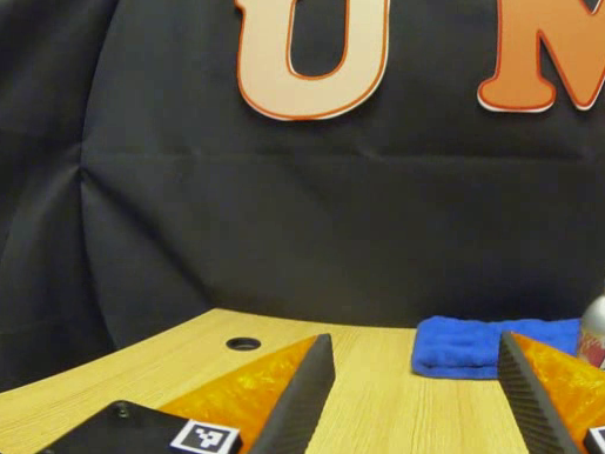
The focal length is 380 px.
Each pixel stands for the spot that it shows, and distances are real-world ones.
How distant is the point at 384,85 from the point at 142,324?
0.731 m

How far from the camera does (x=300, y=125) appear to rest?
607 mm

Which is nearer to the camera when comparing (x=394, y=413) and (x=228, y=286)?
(x=394, y=413)

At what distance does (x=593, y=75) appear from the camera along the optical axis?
39.2 centimetres

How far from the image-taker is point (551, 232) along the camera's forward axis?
481 mm

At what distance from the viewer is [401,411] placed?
371mm

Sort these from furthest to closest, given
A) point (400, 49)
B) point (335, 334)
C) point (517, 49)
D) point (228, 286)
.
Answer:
point (228, 286) > point (335, 334) > point (400, 49) > point (517, 49)

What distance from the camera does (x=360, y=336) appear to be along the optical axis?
1.973 ft

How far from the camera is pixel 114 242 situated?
28.49 inches

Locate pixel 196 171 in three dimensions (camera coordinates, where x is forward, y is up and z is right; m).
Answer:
(0.671, 0.109, -0.199)

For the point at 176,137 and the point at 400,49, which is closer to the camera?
the point at 400,49

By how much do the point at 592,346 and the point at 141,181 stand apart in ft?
2.447

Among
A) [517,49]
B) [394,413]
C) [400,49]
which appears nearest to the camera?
[394,413]

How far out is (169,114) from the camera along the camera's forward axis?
65.8 centimetres

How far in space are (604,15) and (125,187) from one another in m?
0.933

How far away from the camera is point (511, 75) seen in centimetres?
45.2

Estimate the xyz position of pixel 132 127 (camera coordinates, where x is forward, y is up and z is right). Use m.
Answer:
(0.674, 0.203, -0.351)

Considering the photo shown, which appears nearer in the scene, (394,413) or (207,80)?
(394,413)

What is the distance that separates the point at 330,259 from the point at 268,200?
15.6cm

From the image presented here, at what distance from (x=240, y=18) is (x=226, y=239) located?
0.467 m

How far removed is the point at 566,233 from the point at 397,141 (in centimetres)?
31.5

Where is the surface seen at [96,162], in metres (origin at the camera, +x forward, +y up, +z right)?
(0.695, 0.129, -0.440)

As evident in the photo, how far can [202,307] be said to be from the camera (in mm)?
746
